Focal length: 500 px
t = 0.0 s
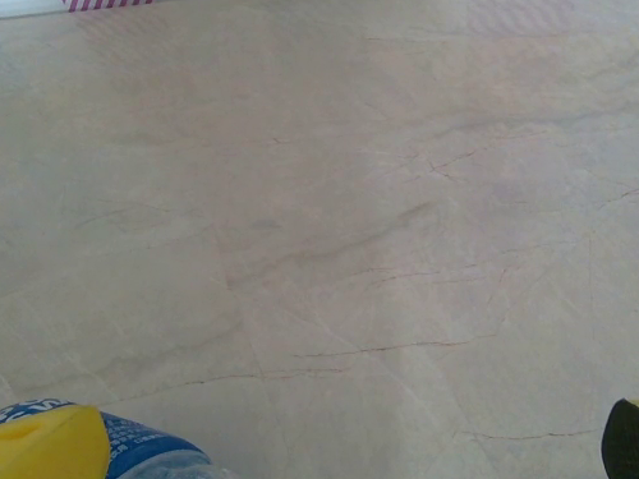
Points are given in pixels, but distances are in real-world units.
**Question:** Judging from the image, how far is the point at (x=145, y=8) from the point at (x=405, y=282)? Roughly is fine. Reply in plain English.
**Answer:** It's about 36 cm.

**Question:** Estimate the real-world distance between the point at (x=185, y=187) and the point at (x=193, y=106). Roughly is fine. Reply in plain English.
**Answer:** Just about 7 cm.

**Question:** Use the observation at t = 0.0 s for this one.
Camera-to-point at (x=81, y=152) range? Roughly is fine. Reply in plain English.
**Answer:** About 30 cm from the camera.

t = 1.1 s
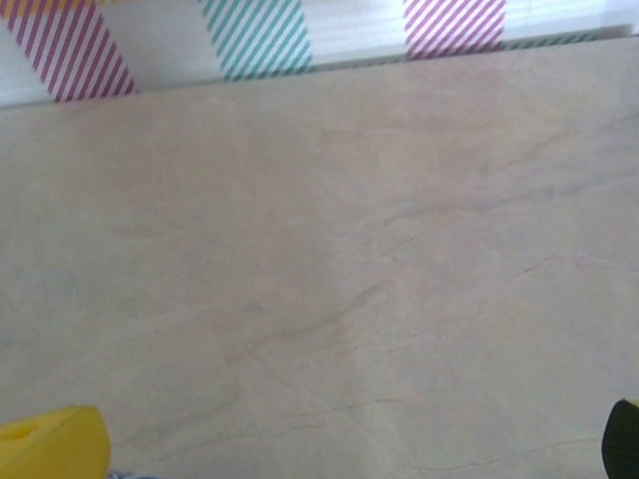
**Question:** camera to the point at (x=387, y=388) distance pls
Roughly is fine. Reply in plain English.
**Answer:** The camera is 24 cm from the point at (x=387, y=388).

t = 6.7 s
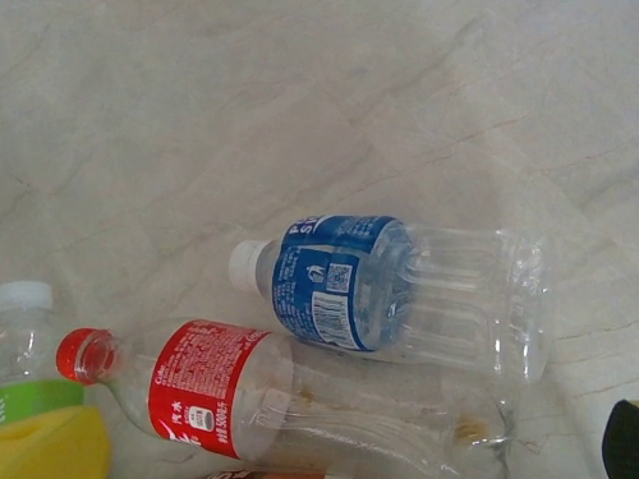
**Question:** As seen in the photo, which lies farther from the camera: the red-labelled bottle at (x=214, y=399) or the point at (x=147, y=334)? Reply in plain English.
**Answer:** The point at (x=147, y=334) is the more distant one.

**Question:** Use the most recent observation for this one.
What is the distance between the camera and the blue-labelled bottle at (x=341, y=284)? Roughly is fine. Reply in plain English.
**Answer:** About 21 cm.

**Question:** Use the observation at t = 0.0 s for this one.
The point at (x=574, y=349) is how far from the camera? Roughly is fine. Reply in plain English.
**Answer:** 17 cm or so.

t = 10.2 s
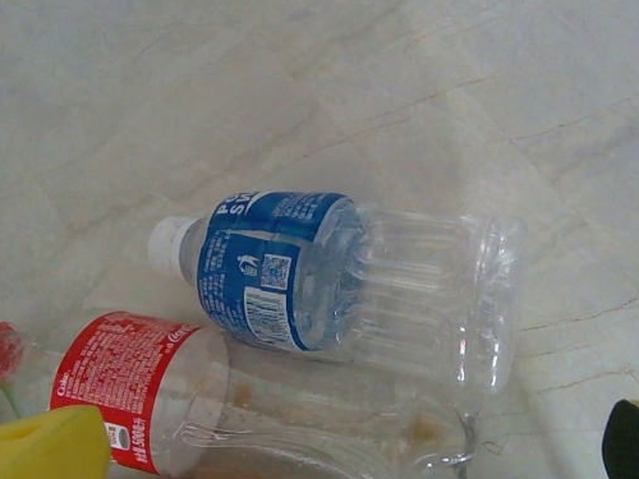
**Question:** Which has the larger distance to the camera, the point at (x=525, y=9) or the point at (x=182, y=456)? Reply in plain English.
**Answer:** The point at (x=525, y=9) is further away.

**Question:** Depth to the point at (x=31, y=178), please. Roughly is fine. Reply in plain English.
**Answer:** Depth: 30 cm.

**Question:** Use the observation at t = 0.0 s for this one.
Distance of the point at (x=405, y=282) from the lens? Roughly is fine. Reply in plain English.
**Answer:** Close to 20 cm.

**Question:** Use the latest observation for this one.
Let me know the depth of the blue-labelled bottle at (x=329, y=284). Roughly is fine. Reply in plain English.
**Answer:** That's 18 cm.

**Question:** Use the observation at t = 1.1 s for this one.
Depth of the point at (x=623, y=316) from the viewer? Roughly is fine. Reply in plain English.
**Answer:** Somewhere near 25 cm.

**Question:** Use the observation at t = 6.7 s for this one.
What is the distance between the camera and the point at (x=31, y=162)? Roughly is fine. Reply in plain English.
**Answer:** Estimated at 40 cm.

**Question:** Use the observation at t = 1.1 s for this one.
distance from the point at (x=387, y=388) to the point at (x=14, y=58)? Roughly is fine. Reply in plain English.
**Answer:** 46 cm or so.

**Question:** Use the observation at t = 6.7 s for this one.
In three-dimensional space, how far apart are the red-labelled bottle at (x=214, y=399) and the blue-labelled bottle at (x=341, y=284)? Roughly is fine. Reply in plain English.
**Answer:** About 8 cm apart.

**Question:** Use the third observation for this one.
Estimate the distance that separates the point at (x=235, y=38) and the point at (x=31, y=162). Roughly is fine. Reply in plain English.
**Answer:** The distance is about 19 cm.

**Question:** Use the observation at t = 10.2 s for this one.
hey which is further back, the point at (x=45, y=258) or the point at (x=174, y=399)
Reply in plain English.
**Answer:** The point at (x=45, y=258).

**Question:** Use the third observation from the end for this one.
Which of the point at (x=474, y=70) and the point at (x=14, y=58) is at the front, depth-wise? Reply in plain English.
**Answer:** The point at (x=474, y=70) is in front.

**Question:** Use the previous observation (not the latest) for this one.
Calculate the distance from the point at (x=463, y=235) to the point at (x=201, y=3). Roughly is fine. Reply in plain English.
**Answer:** I'd say 28 cm.

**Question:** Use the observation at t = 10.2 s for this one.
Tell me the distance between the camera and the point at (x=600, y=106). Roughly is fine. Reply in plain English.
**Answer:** Estimated at 22 cm.

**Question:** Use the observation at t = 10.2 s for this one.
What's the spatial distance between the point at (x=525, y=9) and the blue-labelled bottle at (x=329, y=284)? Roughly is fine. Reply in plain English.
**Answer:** Close to 17 cm.

